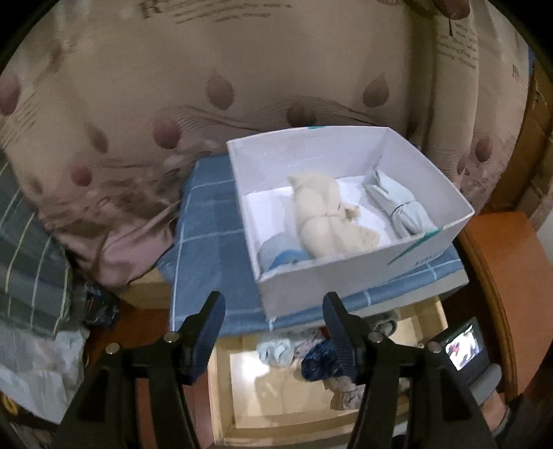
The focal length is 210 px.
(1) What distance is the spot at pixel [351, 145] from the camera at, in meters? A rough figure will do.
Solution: 0.35 meters
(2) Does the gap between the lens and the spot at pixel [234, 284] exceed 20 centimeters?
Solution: yes
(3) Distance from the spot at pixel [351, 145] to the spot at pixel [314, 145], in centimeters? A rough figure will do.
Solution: 8 centimeters
